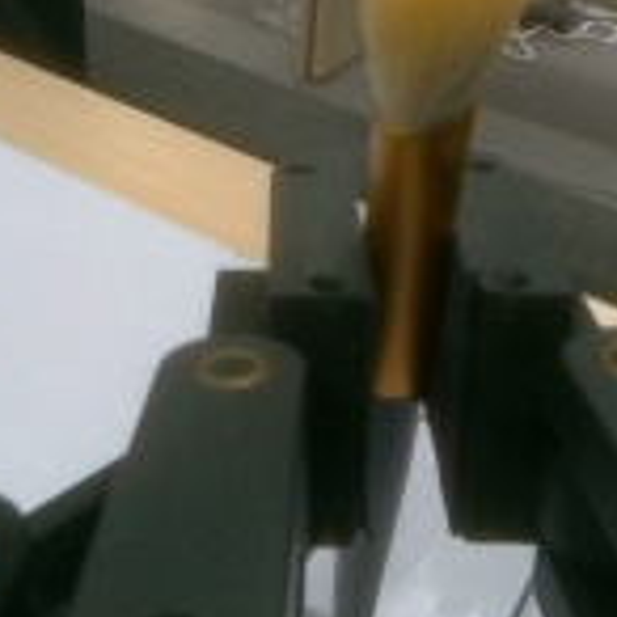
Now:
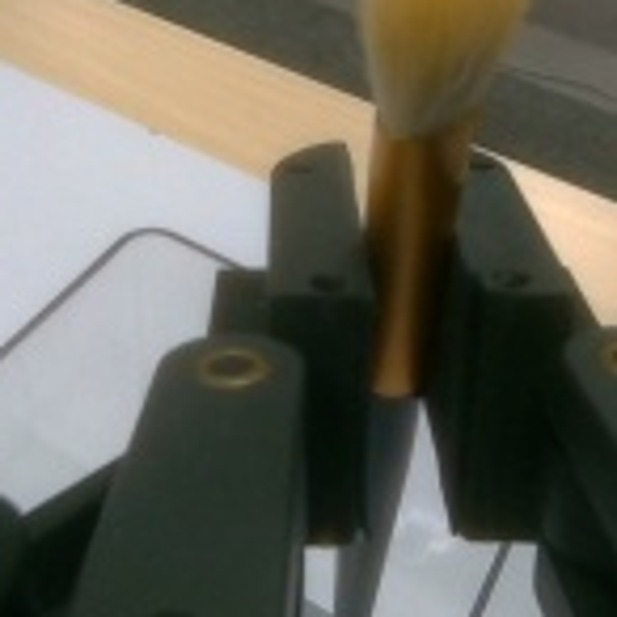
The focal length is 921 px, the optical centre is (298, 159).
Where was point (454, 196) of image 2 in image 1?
on the gripper
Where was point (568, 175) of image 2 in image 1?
[616, 288]
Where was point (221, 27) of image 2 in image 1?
[279, 142]
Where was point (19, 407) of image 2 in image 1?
hidden
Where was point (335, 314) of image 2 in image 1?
on the gripper
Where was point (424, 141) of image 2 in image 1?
on the gripper
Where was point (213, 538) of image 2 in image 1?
on the gripper
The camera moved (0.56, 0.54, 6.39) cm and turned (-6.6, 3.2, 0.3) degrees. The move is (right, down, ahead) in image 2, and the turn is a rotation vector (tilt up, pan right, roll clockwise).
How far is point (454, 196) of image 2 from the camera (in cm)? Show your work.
Match in image 1: it moves with the camera, so can't triangulate
Depth by eye ≈ 8.5 cm
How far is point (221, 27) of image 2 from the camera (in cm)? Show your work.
Match in image 1: (279, 142)
Lens distortion: small
Corrected for the turn = (279, 142) rotated by (6.6, -3.2, -0.3) degrees = (227, 35)
Disparity in y = 35 - 27 = 8 px, too small to triangulate
Depth by eye ≈ 170.2 cm
